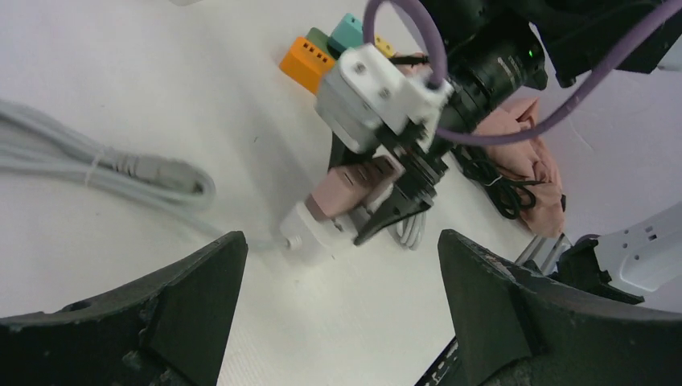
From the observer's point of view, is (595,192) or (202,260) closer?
(202,260)

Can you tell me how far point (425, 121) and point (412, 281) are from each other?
0.892ft

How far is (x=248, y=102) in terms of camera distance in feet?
1.302

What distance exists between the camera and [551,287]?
0.282ft

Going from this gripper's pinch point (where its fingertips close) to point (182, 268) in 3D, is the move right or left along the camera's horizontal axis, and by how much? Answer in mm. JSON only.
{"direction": "left", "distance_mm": 45}

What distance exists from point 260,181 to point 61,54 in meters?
0.201

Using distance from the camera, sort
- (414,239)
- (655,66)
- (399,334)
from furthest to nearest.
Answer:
(414,239) > (399,334) > (655,66)

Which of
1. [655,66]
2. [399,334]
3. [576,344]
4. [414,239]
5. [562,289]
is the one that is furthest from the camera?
[414,239]

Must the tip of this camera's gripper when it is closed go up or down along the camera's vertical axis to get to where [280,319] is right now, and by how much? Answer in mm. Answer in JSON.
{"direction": "down", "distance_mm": 91}

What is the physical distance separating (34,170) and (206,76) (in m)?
0.186

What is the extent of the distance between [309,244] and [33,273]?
0.608 feet

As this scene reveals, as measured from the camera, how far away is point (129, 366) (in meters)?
0.069

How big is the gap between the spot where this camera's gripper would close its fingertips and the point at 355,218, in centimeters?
16.6

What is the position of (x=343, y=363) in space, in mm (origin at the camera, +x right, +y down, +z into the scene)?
(-3, 156, 319)

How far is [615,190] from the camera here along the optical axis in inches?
26.23

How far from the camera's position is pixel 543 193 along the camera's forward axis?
1.892 feet

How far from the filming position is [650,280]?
386 millimetres

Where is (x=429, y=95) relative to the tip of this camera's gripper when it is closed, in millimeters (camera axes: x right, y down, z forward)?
(45, -70, 30)

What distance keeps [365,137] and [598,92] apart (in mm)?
660

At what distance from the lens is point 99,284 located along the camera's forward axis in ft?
0.789

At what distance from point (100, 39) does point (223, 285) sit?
332 mm

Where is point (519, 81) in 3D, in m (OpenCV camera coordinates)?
(0.125, -0.081, 0.248)

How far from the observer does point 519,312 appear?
0.080 metres

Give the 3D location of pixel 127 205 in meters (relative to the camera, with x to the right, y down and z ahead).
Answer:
(-0.174, 0.009, 0.275)

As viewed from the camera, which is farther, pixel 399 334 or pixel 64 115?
pixel 399 334

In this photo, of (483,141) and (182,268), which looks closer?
(182,268)

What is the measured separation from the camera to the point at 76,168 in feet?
0.849
